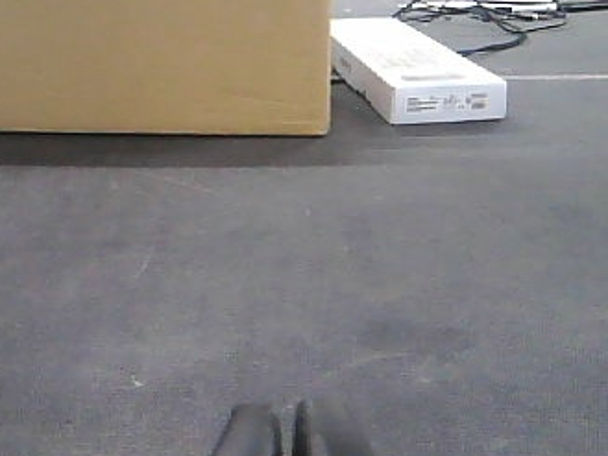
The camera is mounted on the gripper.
(1) For this image, determine the depth of the point at (252, 399). A rough figure will do. Reply in plain English.
Solution: It's 48 cm away.
(2) the depth at the point at (483, 298)? A rough figure will do. Reply in plain English.
Solution: It's about 61 cm away.
(3) The point at (67, 128) and the point at (63, 418): which one is nearer to the camera? Reply in plain English.
Solution: the point at (63, 418)
(4) Say the depth of the point at (148, 344). A rough figure will do. Reply in plain English.
Solution: About 55 cm.
(5) What's the range from the camera to the point at (518, 383)? A rough figure will do. Reply in plain English.
Solution: I'd estimate 50 cm.
(6) How far away does the point at (4, 115) sit from the point where this was shot? A rough figure will do. Reply in plain English.
Solution: Depth: 101 cm.
(7) Any idea how far the point at (4, 115) is from the point at (252, 399)? A rough figure will do. Reply in plain English.
Solution: About 65 cm apart.
